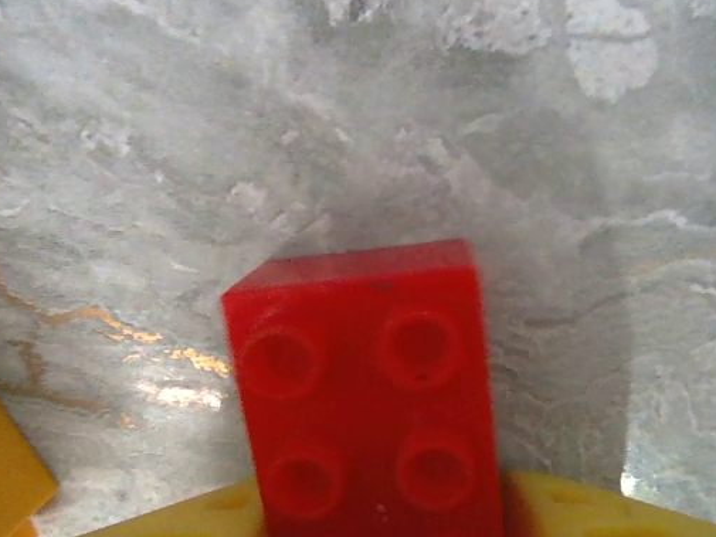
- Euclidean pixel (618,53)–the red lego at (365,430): 6.0 cm.
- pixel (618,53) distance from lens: 7.3 cm.
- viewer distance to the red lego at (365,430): 7.0 cm.
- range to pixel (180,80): 8.2 cm.
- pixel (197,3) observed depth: 7.9 cm.
